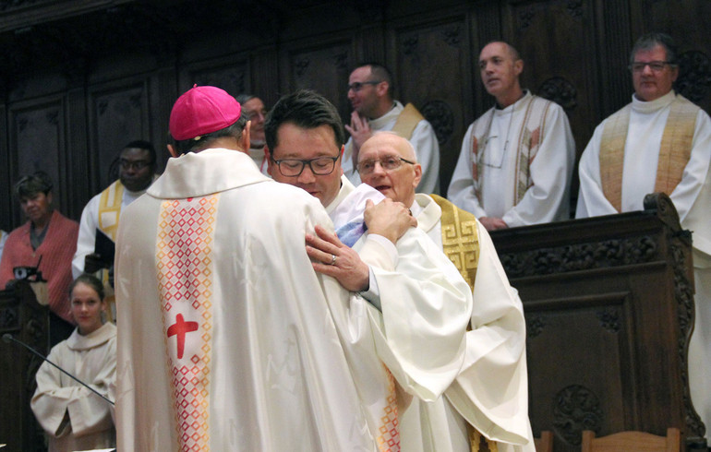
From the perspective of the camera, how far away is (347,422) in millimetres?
2947

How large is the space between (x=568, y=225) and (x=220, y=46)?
15.5 feet

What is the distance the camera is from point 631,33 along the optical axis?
809 cm

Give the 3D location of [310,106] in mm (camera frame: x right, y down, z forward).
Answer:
(-151, -404, 3539)

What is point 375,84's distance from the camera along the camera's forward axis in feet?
27.1

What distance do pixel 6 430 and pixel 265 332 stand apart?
16.7 feet

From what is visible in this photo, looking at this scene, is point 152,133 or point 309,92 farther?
point 152,133

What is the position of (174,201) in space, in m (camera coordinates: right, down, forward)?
(-0.55, -0.07, 3.19)

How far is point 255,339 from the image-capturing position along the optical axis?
9.67 feet

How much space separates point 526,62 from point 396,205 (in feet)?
17.2

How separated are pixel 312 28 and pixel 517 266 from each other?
3.95m

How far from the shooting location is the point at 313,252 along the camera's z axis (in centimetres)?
302

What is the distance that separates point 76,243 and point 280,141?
18.8 ft

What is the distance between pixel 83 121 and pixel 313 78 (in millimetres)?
2469

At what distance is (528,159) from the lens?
7668 mm

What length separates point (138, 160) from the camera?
847 cm

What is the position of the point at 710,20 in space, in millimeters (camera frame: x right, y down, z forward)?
(2655, -1536, 7832)

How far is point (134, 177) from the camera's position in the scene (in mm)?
8508

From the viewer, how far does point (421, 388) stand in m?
3.19

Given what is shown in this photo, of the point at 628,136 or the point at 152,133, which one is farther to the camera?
the point at 152,133

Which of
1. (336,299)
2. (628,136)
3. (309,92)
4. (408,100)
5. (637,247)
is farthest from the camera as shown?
(408,100)

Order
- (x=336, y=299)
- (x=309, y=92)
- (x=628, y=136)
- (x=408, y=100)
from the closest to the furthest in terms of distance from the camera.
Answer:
(x=336, y=299) < (x=309, y=92) < (x=628, y=136) < (x=408, y=100)

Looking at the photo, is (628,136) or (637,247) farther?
(628,136)
